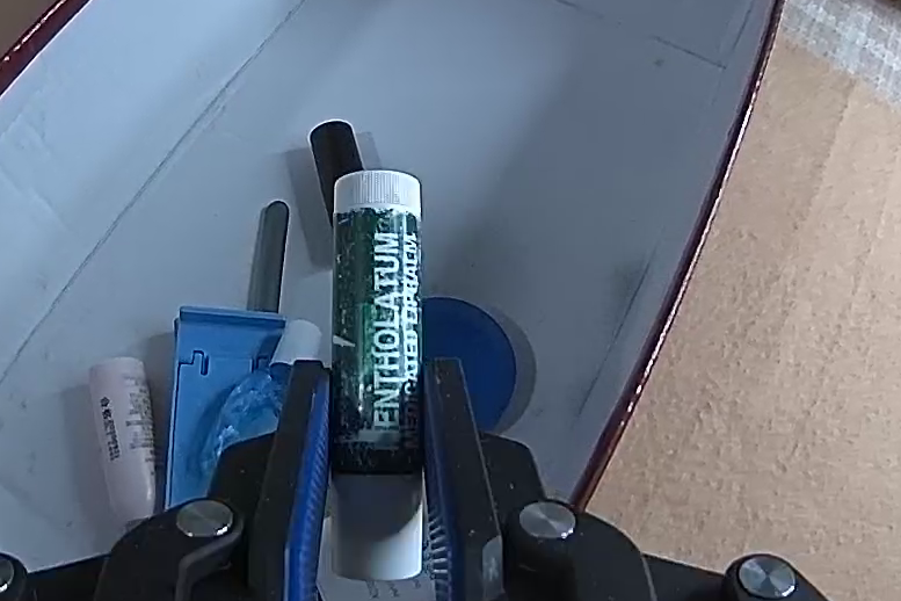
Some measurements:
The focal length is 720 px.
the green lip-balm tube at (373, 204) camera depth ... 0.12 m
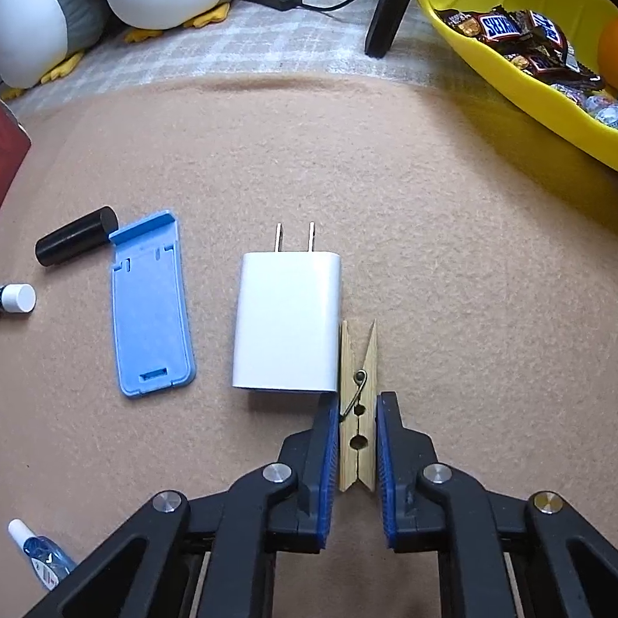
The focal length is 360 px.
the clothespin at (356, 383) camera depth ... 0.13 m
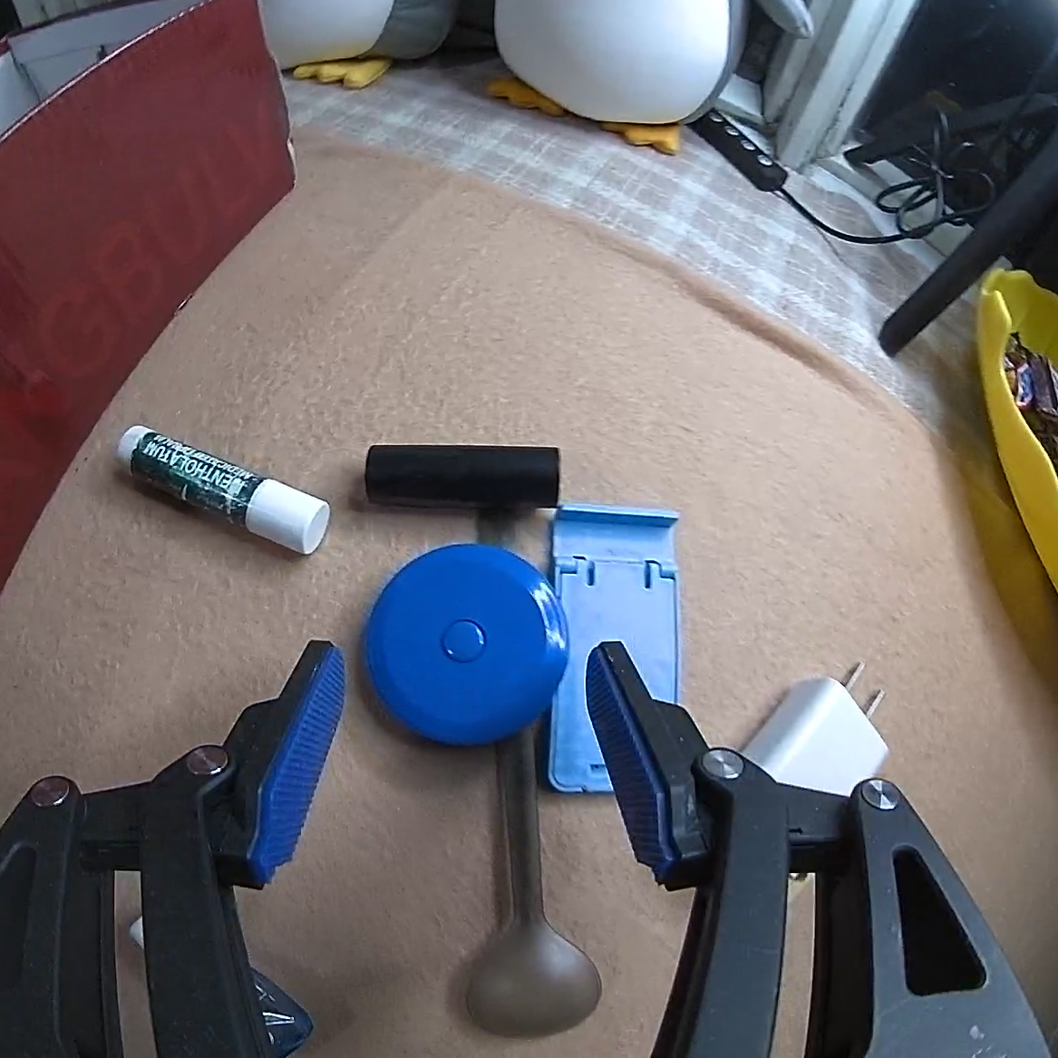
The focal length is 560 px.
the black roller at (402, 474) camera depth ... 0.15 m
